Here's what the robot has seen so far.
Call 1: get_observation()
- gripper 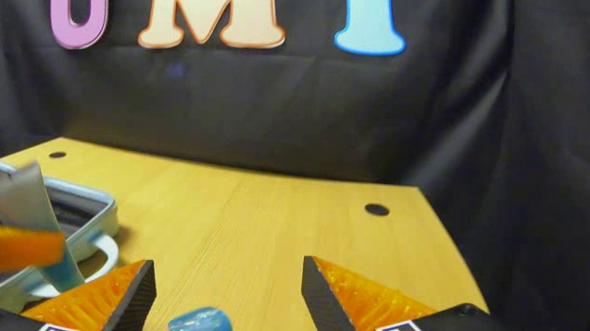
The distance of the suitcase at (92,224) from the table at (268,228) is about 0.307 m.
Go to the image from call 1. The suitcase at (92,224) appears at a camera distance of 0.343 m.
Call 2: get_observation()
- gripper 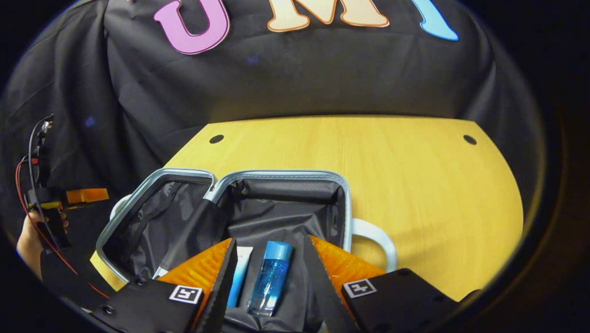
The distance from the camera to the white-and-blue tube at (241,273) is 0.226 m.
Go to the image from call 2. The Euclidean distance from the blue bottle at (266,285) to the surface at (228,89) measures 0.613 m.
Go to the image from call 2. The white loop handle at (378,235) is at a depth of 0.221 m.
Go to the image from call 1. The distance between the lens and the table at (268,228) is 0.539 m.
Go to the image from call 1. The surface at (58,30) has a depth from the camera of 0.565 m.
